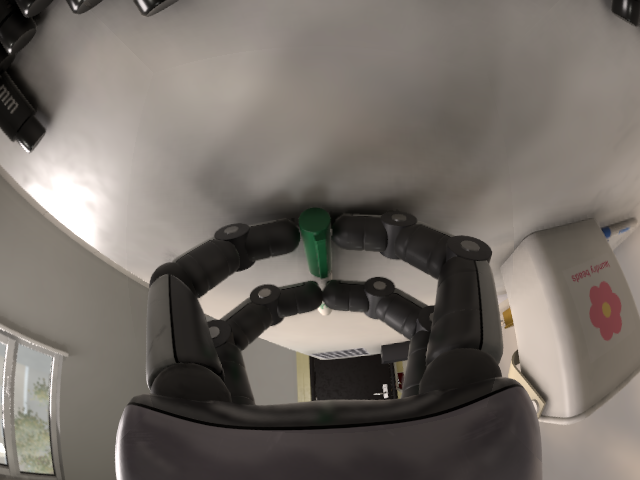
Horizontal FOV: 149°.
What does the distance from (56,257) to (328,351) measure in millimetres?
2174

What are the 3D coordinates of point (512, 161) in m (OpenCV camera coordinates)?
(0.087, -0.036, 0.084)

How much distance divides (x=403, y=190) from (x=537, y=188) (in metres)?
0.09

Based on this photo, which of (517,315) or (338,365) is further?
(338,365)

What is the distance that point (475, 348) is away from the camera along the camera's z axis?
4.1 centimetres

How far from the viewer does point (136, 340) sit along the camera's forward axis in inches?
71.79

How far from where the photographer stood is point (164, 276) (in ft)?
0.23

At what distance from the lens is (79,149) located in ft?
0.21

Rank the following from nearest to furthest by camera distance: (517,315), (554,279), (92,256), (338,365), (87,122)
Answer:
1. (87,122)
2. (554,279)
3. (517,315)
4. (92,256)
5. (338,365)

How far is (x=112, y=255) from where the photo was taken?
13.5 cm

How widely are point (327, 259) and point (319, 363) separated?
8.685 ft

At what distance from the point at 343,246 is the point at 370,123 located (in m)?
0.05

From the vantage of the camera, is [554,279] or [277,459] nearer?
[277,459]

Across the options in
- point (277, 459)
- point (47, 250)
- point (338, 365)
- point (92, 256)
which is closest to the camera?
point (277, 459)

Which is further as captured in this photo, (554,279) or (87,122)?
(554,279)

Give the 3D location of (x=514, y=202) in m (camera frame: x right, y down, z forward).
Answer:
(0.110, -0.021, 0.109)

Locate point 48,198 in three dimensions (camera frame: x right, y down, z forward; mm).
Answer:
(-158, -24, 79)

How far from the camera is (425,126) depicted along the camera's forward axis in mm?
74

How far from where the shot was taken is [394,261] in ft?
0.52

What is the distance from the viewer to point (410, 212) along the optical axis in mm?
115

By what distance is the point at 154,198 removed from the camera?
0.310 ft

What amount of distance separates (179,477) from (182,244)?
0.13 m

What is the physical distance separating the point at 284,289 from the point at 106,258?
2.39 metres
